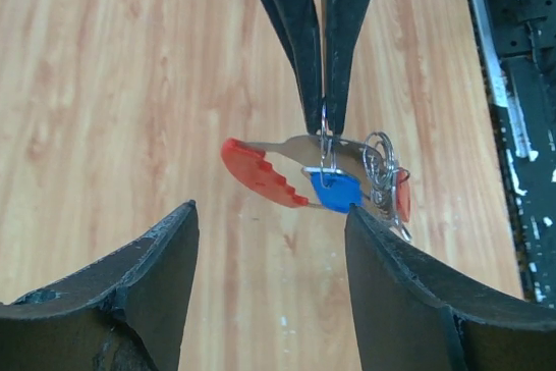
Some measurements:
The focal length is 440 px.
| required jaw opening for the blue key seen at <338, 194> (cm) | 2.0 |
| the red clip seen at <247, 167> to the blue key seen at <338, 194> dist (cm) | 5.0 |
